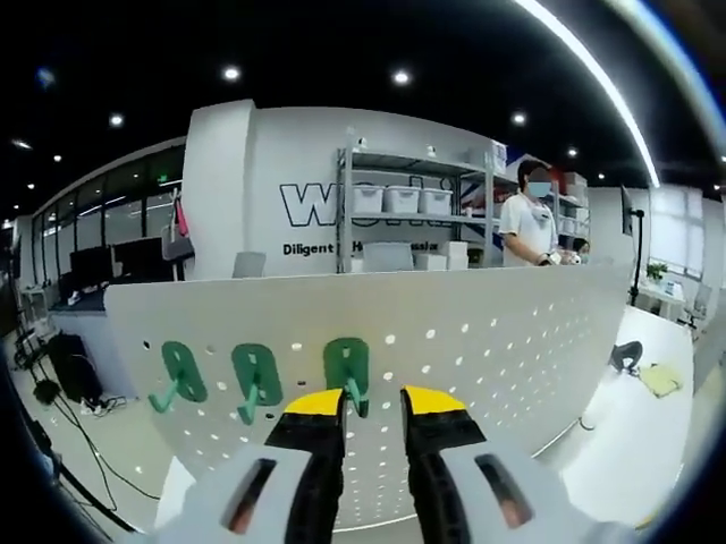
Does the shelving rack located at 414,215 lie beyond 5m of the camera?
no
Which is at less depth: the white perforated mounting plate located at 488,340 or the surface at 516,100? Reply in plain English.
Should be the white perforated mounting plate located at 488,340.
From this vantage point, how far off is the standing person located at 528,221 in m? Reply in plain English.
1.19m from the camera.
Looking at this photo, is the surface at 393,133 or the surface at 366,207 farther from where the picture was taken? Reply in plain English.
The surface at 393,133, it's more distant.
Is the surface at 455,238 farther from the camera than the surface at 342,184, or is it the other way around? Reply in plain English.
The more distant is the surface at 455,238.
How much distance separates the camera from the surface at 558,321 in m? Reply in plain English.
0.18m or so.
